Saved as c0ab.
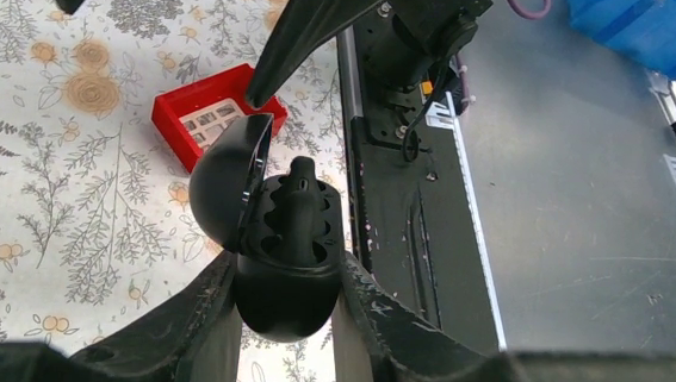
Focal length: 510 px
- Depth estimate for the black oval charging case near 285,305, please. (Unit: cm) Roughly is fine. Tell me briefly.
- 11 centimeters or so.
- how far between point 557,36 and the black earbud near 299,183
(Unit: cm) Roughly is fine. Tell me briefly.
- 75 centimeters
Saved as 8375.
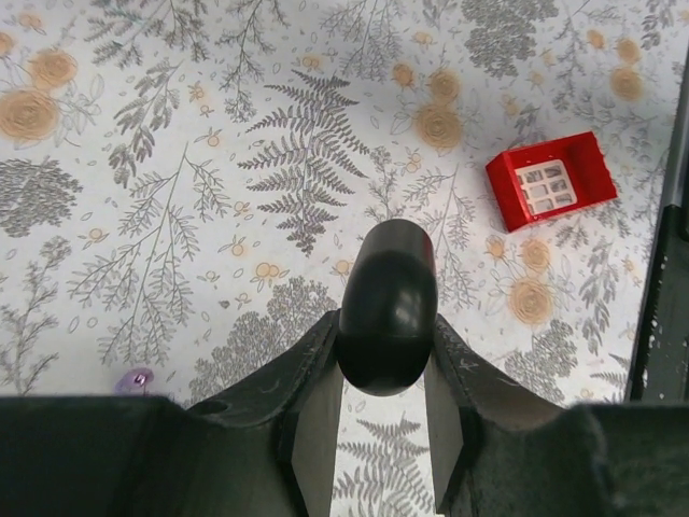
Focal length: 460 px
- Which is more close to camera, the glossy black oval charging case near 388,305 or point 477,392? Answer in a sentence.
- The closer one is point 477,392.
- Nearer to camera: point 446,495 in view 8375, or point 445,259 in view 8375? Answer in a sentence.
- Point 446,495 in view 8375 is nearer the lens.
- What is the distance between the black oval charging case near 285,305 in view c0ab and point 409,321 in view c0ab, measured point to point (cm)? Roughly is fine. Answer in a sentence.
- My estimate is 3 centimeters.
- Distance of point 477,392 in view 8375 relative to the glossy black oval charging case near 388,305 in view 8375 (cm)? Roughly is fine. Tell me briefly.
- Just about 3 centimeters.
